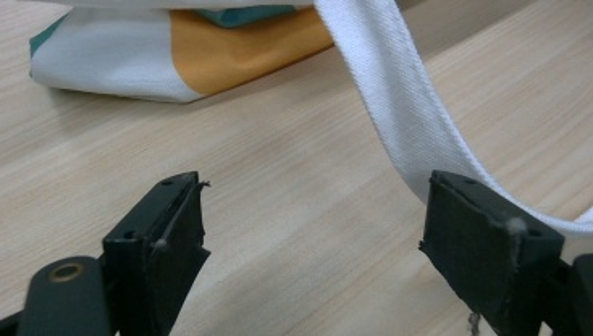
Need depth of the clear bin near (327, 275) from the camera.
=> I can't tell, because I don't see any clear bin.
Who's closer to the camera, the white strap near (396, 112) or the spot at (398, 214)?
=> The white strap near (396, 112).
